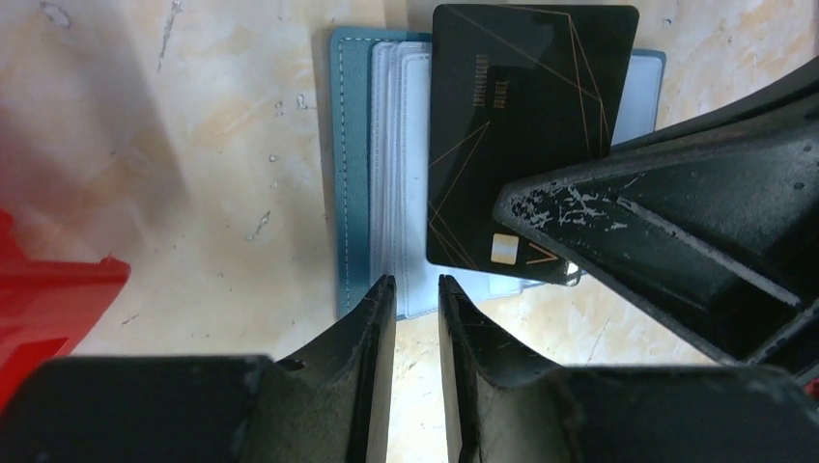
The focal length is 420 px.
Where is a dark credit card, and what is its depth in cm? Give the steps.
Position in the image: (530, 62)
Endpoints: (430, 139), (610, 145)
Apparent size = √((610 - 430)² + (145 - 139)²) = 180 px
Real size ≈ 5.4 cm
Depth = focal length · real size / apparent size = 420 · 5.4 / 180 = 12.6 cm
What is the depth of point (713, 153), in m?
0.100
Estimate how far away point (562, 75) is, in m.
0.116
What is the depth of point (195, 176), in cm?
11.9
